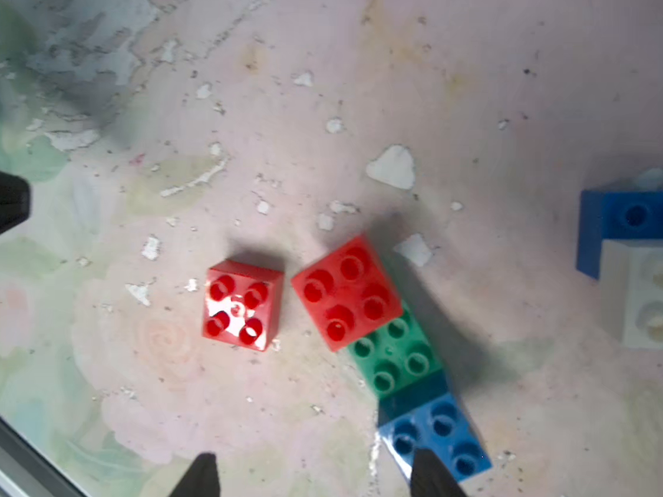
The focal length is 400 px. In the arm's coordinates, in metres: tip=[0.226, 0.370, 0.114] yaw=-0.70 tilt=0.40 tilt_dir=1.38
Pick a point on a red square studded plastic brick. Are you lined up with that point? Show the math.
Red square studded plastic brick: at (348, 295)
Going straight down, the gripper lands at: (339, 351)
Error right in the picture: about 0.003 m
Error up in the picture: about 0.021 m
Picture right, in the arm's axes = (cos(yaw), sin(yaw)) = (cos(-0.70), sin(-0.70)) = (0.765, -0.644)
Picture up, in the arm's axes = (-sin(yaw), cos(yaw)) = (0.644, 0.765)
Move = error right * picture right + error up * picture up = 0.003 * (0.765, -0.644) + 0.021 * (0.644, 0.765) = (0.016, 0.014) m
Goal = tip + move = (0.226, 0.370) + (0.016, 0.014) = (0.242, 0.384) m
Distance to move = sqrt(0.016^2 + 0.014^2) = 0.021 m
Lined up (within 0.02 m)? 0.021 >= 0.02, so no
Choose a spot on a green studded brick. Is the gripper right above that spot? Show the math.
Green studded brick: at (395, 357)
Going straight down, the gripper lands at: (339, 351)
Error right in the picture: about 0.023 m
Error up in the picture: about -0.004 m
Picture right, in the arm's axes = (cos(yaw), sin(yaw)) = (cos(-0.70), sin(-0.70)) = (0.765, -0.644)
Picture up, in the arm's axes = (-sin(yaw), cos(yaw)) = (0.644, 0.765)
Move = error right * picture right + error up * picture up = 0.023 * (0.765, -0.644) + (-0.004) * (0.644, 0.765) = (0.015, -0.018) m
Goal = tip + move = (0.226, 0.370) + (0.015, -0.018) = (0.241, 0.352) m
Distance to move = sqrt(0.015^2 + (-0.018)^2) = 0.023 m
Lined up (within 0.02 m)? 0.023 >= 0.02, so no
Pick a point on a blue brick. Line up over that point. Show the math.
Blue brick: at (615, 215)
Going straight down, the gripper lands at: (339, 351)
Error right in the picture: about 0.098 m
Error up in the picture: about 0.053 m
Picture right, in the arm's axes = (cos(yaw), sin(yaw)) = (cos(-0.70), sin(-0.70)) = (0.765, -0.644)
Picture up, in the arm's axes = (-sin(yaw), cos(yaw)) = (0.644, 0.765)
Move = error right * picture right + error up * picture up = 0.098 * (0.765, -0.644) + 0.053 * (0.644, 0.765) = (0.109, -0.023) m
Goal = tip + move = (0.226, 0.370) + (0.109, -0.023) = (0.335, 0.347) m
Distance to move = sqrt(0.109^2 + (-0.023)^2) = 0.111 m
Lined up to begin with (within 0.02 m)? 0.111 >= 0.02, so no
